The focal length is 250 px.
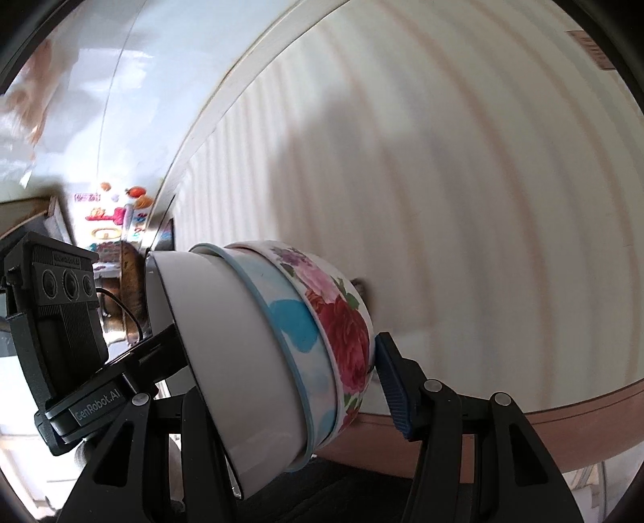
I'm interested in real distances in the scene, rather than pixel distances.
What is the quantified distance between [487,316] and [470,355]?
0.029 m

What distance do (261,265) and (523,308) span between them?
15.4 centimetres

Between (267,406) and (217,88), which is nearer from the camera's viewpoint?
(267,406)

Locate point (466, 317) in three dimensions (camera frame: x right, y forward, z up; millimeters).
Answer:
(98, 143, -31)

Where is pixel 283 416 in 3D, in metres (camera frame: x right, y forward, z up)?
(-0.011, 0.064, -0.043)

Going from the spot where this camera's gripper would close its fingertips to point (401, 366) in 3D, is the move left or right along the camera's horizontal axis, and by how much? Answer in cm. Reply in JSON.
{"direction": "right", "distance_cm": 3.0}

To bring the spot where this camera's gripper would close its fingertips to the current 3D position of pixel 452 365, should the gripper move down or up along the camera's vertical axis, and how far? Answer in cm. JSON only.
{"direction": "down", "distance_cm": 3.0}

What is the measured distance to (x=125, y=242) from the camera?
0.504 m

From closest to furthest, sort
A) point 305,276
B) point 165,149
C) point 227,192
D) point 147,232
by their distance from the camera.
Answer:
point 305,276
point 227,192
point 165,149
point 147,232

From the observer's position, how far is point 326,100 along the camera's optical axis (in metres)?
0.208

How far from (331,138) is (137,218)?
721 millimetres

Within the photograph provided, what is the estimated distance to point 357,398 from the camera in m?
0.089

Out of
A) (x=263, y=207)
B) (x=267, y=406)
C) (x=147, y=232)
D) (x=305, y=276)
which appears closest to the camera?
(x=267, y=406)

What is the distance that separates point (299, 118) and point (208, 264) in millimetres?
229

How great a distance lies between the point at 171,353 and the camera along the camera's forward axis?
98mm

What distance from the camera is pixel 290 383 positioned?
68 millimetres

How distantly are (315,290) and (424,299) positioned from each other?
0.107m

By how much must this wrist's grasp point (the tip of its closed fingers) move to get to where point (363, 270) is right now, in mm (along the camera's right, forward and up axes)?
(33, 68, 37)

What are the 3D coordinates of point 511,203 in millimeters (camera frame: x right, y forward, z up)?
(121, 117, 43)

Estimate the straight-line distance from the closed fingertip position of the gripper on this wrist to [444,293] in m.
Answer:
0.089

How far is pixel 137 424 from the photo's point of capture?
0.049m

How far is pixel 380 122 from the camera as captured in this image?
17.4 cm

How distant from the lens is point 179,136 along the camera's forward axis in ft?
1.240

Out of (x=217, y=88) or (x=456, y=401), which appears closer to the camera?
(x=456, y=401)

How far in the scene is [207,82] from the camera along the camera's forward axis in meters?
0.278

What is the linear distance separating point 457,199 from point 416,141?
0.054 meters
